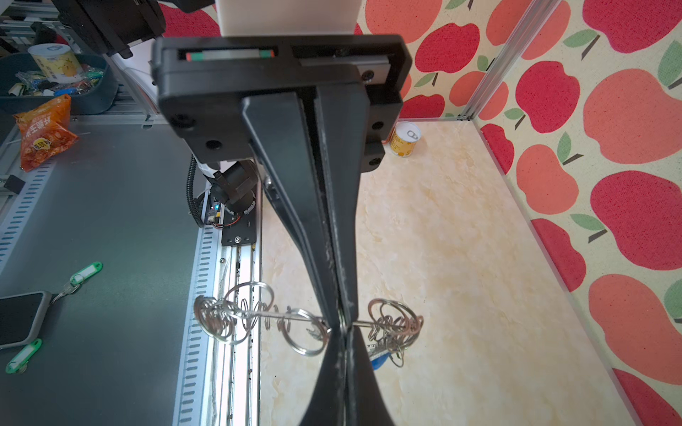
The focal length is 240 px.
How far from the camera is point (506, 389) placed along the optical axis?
463mm

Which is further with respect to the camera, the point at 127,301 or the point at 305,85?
the point at 127,301

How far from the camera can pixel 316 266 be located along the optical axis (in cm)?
8.1

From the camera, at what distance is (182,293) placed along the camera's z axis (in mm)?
468

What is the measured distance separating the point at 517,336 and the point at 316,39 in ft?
2.152

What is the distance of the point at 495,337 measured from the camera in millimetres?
507

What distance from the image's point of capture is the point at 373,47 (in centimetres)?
10.2

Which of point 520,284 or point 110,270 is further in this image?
point 520,284

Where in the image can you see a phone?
[18,317]

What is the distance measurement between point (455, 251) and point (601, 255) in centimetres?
31.0

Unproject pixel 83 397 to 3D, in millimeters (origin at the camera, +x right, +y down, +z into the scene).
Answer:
(-416, 290, 381)

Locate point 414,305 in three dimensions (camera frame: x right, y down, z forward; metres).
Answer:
(0.151, 0.207, 0.517)

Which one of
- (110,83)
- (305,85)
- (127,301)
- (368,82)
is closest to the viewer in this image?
(305,85)

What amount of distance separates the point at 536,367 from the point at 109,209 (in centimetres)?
95.9

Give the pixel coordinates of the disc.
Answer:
[258, 317]

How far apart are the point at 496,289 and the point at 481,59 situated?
24.45 inches

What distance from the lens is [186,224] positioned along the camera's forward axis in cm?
53.4

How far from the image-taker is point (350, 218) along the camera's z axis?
8.6 cm

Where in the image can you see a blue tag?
[380, 359]

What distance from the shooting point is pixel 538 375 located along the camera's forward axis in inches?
18.99
